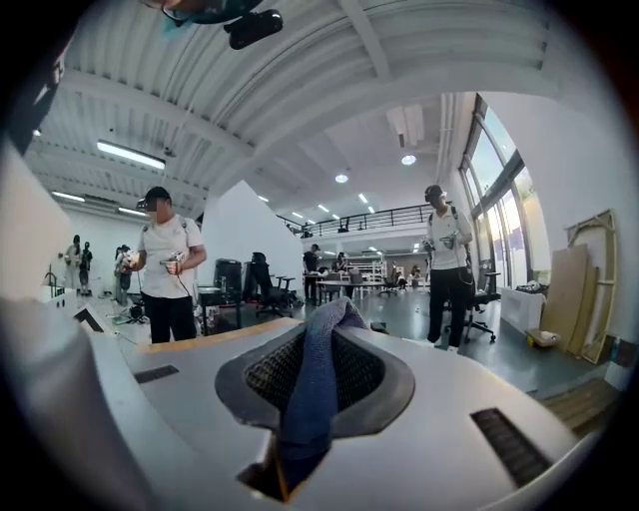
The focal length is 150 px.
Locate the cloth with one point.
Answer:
(317,379)

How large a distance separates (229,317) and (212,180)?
264.7 centimetres

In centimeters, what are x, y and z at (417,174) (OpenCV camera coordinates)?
(391.4, -309.7, 501.3)

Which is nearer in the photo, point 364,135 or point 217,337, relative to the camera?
point 217,337

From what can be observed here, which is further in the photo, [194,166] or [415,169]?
[415,169]

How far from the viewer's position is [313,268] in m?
4.026

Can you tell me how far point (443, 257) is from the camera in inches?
47.41

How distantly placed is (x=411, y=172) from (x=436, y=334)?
20.084 ft

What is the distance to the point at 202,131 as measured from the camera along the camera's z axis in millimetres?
1229

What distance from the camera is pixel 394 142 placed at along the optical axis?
4213mm

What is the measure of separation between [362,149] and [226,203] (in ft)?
16.024

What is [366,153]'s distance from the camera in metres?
4.971

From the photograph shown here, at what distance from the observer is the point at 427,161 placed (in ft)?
15.171

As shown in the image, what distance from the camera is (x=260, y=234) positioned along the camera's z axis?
4144mm

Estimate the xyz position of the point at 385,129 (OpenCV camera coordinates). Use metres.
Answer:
(2.078, -3.861, 3.748)

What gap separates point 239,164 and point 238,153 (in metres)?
0.285

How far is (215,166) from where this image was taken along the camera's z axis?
211.1cm

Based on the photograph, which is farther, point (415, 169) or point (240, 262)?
point (415, 169)
